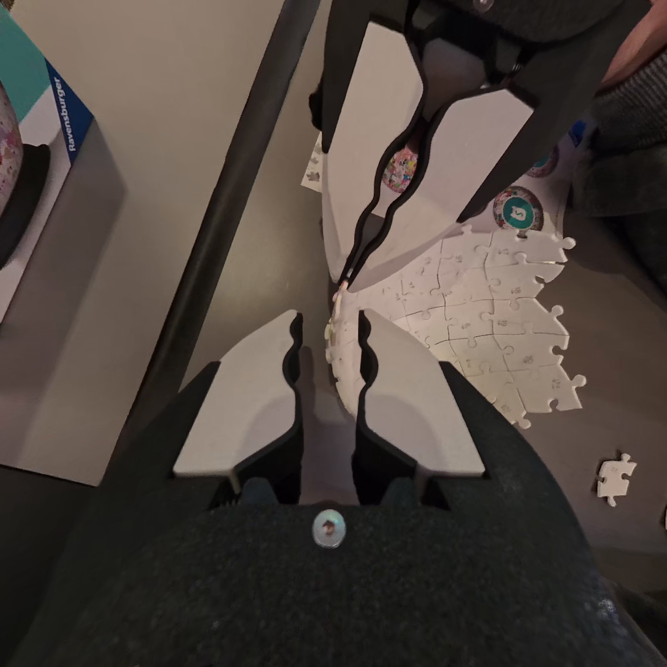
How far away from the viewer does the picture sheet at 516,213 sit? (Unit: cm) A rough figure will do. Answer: 23 cm.
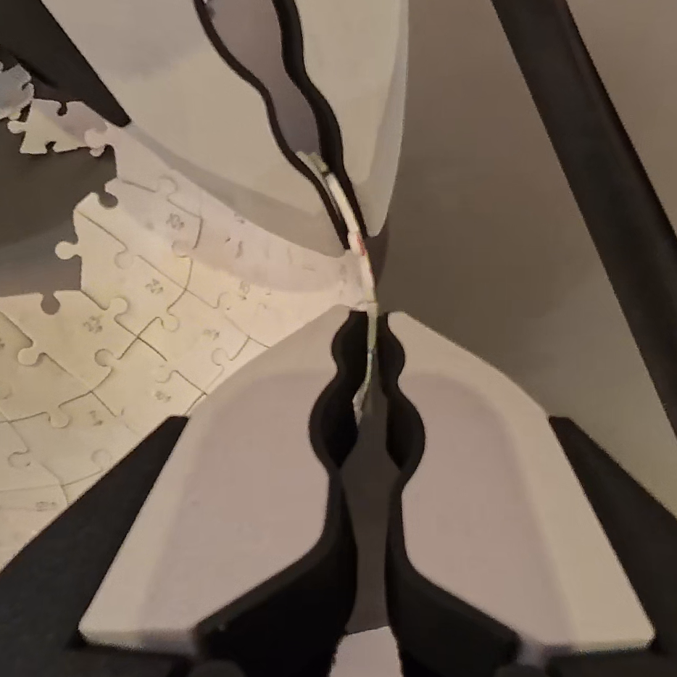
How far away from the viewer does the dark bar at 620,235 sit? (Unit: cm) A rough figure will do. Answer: 18 cm.
